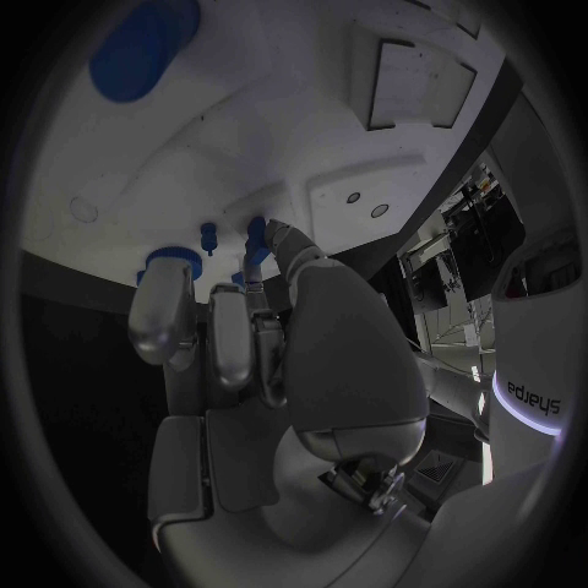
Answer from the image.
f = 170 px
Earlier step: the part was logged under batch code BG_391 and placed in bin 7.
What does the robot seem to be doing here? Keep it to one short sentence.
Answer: It seems to be handling a small part on a white work surface.
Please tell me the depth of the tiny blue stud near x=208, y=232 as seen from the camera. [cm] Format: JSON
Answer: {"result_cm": 12.4}
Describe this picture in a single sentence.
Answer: A fisheye view shows a grey robot hand reaching toward small blue parts on a white surface, with a white robot body and some equipment off to the right.
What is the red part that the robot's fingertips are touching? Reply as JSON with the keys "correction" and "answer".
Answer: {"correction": "The part at the fingertips is blue, not red.", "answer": "a small blue piece"}
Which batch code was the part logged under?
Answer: BG_391
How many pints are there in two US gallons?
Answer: 16 pints
